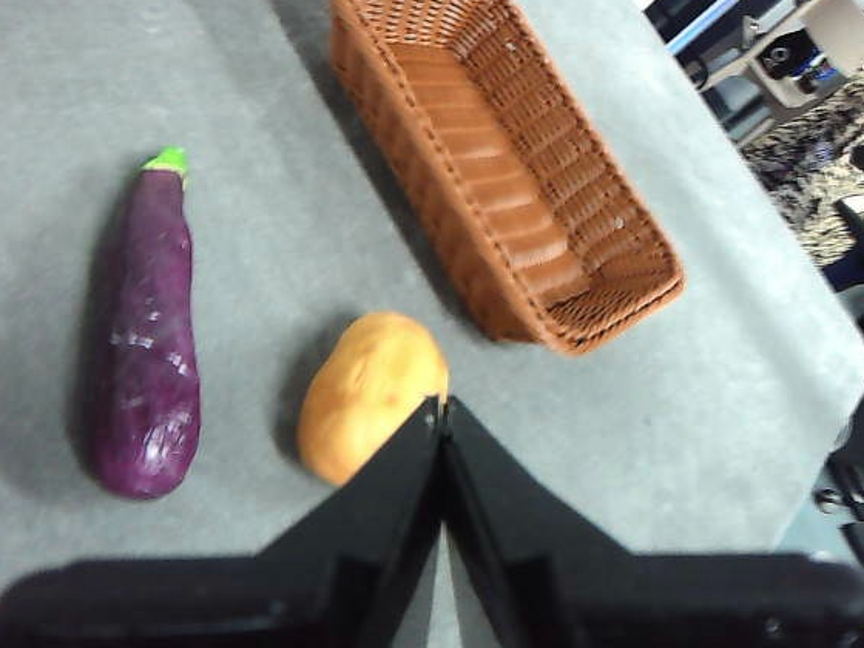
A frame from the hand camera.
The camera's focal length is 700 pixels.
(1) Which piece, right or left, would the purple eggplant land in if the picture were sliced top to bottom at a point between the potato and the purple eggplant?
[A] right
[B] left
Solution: B
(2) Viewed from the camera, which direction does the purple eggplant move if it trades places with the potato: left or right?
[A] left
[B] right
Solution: B
